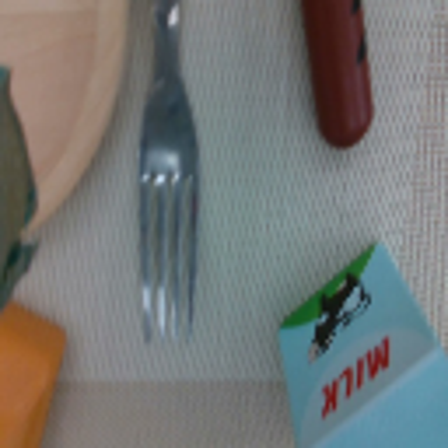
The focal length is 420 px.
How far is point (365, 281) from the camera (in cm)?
15.1
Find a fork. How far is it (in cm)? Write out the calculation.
Pixel: (162, 176)
Edges: (141, 171), (197, 171)
Size in pixels = 197 - 141 = 56 px
Physical size: about 2.0 cm
Distance = focal length * physical size / size in pixels = 420 * 2.0 / 56 = 15.0 cm
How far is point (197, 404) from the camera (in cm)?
17.5
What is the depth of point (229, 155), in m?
0.158
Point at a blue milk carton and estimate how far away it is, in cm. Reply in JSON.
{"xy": [365, 358], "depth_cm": 13.0}
